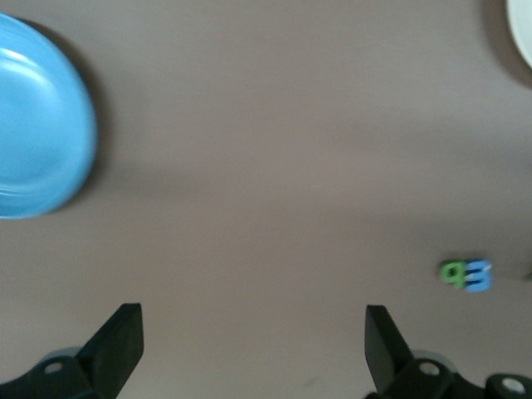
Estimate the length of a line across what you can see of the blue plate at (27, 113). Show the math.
Actual span ≈ 18.1 cm
Edge pixels: (28, 26), (28, 216)
Span in pixels = 216 − 26 = 190 px
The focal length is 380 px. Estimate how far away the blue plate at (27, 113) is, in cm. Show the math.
Depth = focal length × actual span / span in pixels = 380 × 18.1 / 190 = 36.2 cm
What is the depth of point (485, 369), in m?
0.459
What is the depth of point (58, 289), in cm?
43.0
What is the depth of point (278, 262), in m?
0.421
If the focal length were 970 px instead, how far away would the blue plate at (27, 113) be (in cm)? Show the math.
Depth = focal length × actual span / span in pixels = 970 × 18.1 / 190 = 92.4 cm
